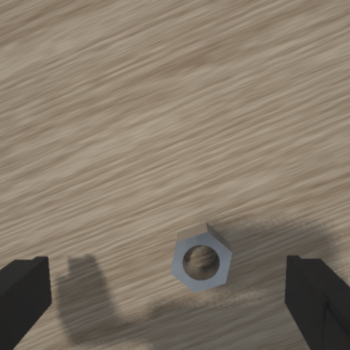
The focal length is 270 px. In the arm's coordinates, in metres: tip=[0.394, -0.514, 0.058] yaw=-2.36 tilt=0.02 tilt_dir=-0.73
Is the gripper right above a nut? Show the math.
Nut: at (201, 273)
Where the gripper would land: (173, 248)
Offset right in the picture ~ 0.014 m
Offset up in the picture ~ -0.010 m
Picture right, in the arm's axes = (cos(yaw), sin(yaw)) = (cos(-2.36), sin(-2.36)) = (-0.710, -0.704)
Picture up, in the arm's axes = (-sin(yaw), cos(yaw)) = (0.704, -0.710)
Move = offset right * picture right + offset up * picture up = 0.014 * (-0.710, -0.704) + (-0.010) * (0.704, -0.710) = (-0.017, -0.003) m
New position = tip + move = (0.394, -0.514) + (-0.017, -0.003) = (0.377, -0.517) m
Distance to move = sqrt((-0.017)**2 + (-0.003)**2) = 0.017 m
Lined up (within 0.02 m)? 0.017 < 0.02, so yes
